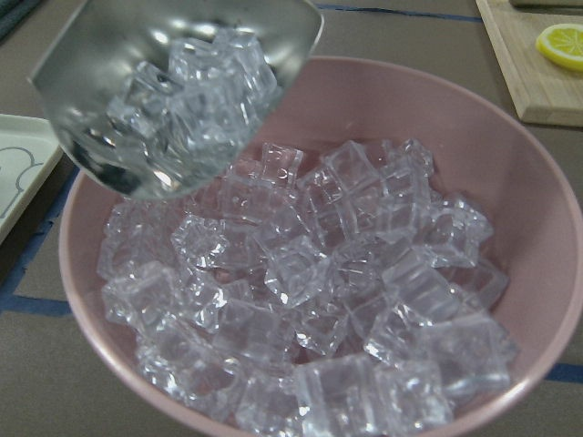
* **point (552,329) compared to point (545,399), nearer:** point (552,329)
* **point (82,385) camera depth:** 21.5 cm
* **nearer item, point (463,256) vs point (307,180):** point (463,256)
* **range point (219,18) to point (545,399):** 25.2 cm
